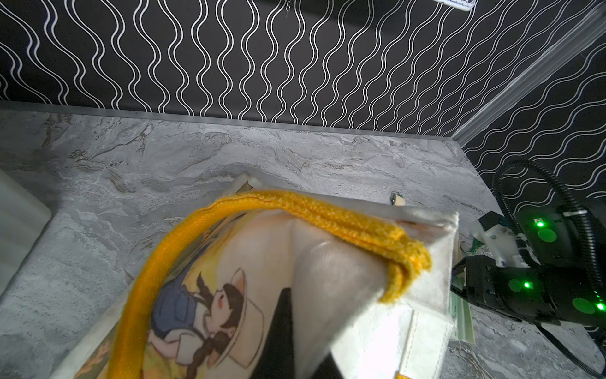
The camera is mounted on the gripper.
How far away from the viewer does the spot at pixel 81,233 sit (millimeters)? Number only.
292
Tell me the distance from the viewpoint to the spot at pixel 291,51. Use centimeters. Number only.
40.4
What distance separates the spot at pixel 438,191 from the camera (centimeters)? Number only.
53.1
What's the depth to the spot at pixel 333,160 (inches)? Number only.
19.3
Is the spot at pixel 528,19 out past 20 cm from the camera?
yes
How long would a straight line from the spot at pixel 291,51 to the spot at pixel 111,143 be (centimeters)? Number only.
35.9
